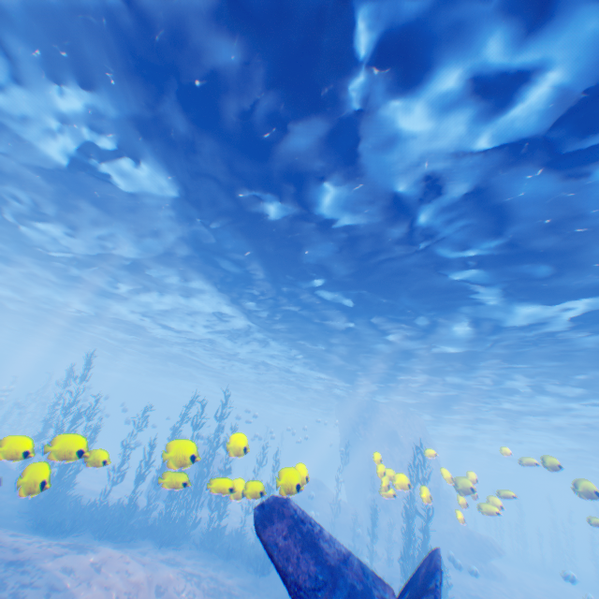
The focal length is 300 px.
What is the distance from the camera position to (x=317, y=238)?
11695 millimetres

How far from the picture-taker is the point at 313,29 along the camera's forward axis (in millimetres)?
6121

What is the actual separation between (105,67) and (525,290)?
15512 mm

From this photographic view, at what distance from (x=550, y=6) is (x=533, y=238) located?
20.3ft

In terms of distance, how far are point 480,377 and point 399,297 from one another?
11673 mm

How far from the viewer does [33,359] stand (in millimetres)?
72250

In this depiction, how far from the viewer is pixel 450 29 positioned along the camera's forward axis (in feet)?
18.6

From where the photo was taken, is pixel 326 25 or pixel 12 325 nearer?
pixel 326 25

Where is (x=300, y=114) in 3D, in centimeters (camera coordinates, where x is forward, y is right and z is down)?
(768, 4, -474)

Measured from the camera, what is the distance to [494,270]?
36.7 ft

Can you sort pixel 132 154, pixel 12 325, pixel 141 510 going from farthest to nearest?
1. pixel 12 325
2. pixel 141 510
3. pixel 132 154

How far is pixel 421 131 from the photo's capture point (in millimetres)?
7406

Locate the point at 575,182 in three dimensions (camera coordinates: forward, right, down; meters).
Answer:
(7.68, 7.07, -3.01)

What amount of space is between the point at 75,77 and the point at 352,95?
24.5ft

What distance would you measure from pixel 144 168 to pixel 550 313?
17000 mm

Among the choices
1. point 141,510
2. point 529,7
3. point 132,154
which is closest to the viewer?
point 529,7

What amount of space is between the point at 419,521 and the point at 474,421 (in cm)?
1147

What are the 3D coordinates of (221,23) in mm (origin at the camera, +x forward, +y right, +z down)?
(6367, -1661, -5860)

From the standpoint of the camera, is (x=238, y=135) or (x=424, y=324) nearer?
(x=238, y=135)

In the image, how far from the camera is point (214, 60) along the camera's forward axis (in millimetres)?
7004

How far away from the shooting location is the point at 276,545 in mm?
4375

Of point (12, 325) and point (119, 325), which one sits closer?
point (119, 325)

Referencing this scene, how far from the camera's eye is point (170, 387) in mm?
62812
